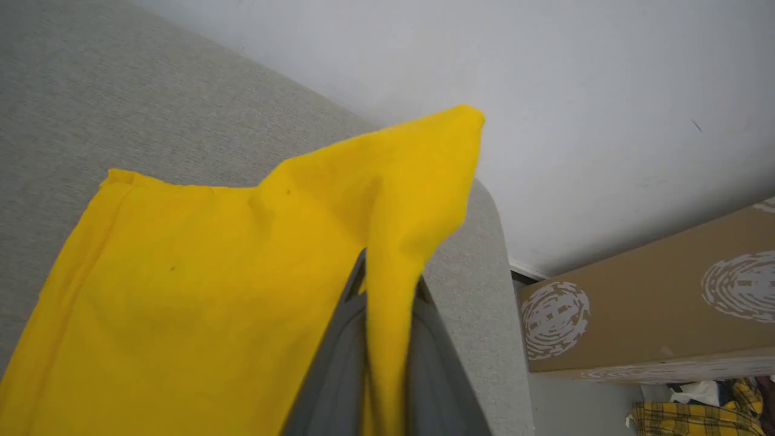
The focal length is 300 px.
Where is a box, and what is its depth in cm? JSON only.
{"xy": [657, 315], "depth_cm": 59.0}
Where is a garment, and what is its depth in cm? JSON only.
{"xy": [197, 277], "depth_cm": 17.0}
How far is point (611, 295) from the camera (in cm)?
67.7
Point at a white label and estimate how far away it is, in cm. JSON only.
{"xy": [555, 309], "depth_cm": 77.3}
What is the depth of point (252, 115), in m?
0.289
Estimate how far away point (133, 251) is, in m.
0.168
